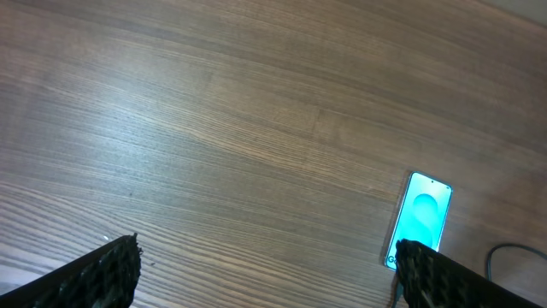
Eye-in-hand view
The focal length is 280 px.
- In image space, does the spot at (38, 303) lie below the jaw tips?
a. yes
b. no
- a. yes
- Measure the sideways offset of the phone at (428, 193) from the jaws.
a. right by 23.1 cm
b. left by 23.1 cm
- a. right by 23.1 cm
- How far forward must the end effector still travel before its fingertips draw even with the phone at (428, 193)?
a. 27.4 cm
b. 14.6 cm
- a. 27.4 cm
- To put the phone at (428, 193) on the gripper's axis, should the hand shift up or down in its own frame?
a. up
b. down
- b. down
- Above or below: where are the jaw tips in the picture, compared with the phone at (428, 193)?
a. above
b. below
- b. below
